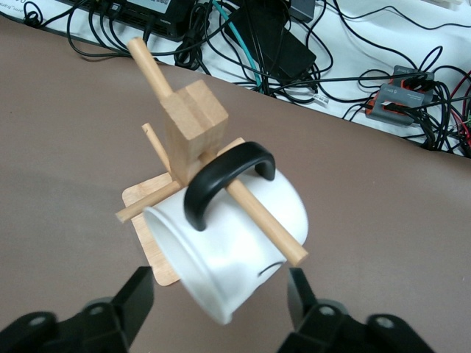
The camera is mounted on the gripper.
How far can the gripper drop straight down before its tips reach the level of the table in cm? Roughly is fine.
29 centimeters.

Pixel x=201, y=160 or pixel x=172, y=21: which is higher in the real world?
Pixel x=201, y=160.

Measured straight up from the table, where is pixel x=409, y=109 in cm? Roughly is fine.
5 centimeters.

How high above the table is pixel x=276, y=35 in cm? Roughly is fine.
4 centimeters.

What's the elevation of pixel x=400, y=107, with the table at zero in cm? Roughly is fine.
4 centimeters.

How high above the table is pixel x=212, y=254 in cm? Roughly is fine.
30 centimeters.

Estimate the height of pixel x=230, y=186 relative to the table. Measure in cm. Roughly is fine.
32 centimeters.

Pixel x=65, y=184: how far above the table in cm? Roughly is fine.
0 centimeters.

